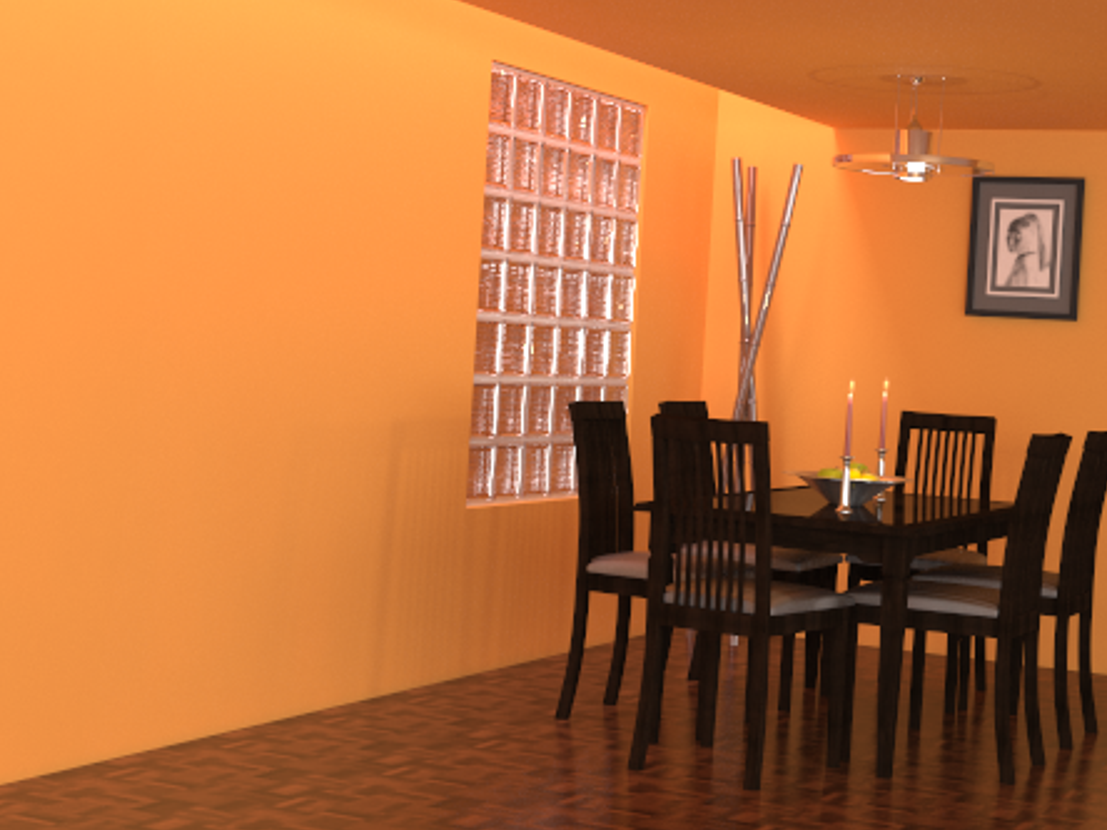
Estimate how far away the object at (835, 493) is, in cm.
565.1
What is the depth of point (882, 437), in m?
5.881
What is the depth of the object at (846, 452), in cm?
538.2
